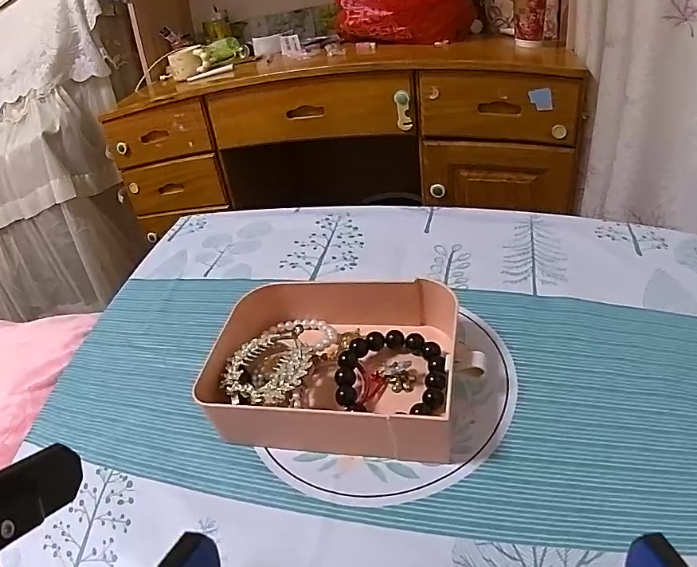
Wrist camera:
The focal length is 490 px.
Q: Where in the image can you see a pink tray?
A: 342,432
